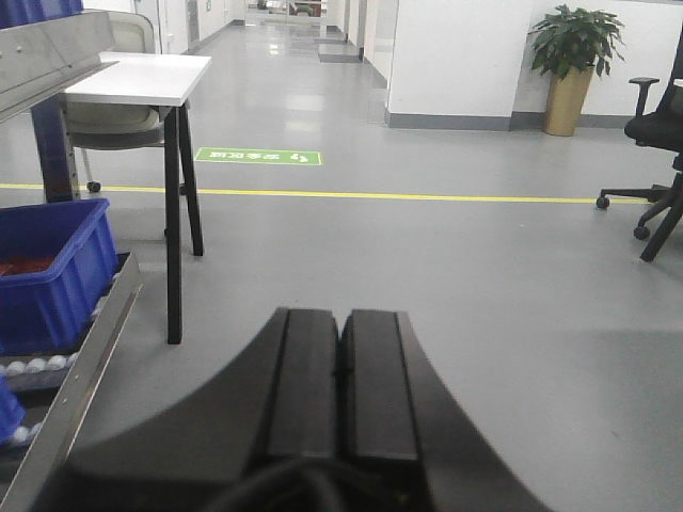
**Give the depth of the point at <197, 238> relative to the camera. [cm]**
197.0 centimetres

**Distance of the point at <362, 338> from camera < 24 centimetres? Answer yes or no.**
Yes

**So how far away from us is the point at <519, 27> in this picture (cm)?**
366.7 centimetres

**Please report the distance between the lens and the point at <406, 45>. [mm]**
3659 millimetres

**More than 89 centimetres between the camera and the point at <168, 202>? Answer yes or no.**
Yes

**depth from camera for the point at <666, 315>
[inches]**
72.8 inches

